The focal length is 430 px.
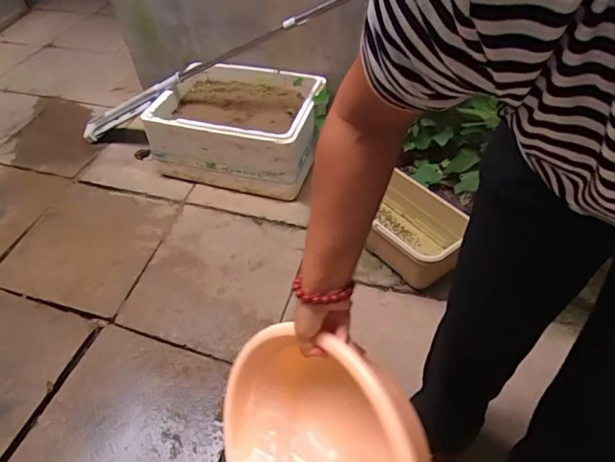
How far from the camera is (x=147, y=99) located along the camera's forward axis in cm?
169.6

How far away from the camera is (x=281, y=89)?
1.663 meters

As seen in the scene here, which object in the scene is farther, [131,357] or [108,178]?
[108,178]

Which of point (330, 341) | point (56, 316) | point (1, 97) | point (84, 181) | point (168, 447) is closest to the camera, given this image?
point (330, 341)

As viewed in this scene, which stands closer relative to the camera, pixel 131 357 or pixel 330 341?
pixel 330 341

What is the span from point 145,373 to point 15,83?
1.938 metres

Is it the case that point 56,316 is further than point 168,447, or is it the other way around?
point 56,316

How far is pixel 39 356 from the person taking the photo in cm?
122.1

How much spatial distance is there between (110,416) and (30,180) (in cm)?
113.7

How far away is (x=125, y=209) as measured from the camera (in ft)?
5.216

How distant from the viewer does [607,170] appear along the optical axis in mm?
232

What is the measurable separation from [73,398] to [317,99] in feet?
3.921

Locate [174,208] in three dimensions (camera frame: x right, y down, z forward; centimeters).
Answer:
(-49.6, -8.2, 157.3)

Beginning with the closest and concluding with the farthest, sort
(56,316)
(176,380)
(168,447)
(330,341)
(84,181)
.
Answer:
1. (330,341)
2. (168,447)
3. (176,380)
4. (56,316)
5. (84,181)

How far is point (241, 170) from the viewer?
1508 millimetres

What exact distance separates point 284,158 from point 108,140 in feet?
3.125

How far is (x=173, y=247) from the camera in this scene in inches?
56.83

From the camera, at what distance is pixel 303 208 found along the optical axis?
1.516 meters

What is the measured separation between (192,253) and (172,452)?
0.630 m

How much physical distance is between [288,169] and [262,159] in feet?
0.309

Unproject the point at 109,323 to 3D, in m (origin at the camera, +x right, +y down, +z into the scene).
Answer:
(-0.607, 0.282, 1.280)

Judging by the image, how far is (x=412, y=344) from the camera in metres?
1.174

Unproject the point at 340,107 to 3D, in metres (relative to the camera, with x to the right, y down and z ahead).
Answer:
(0.032, -0.120, 0.422)
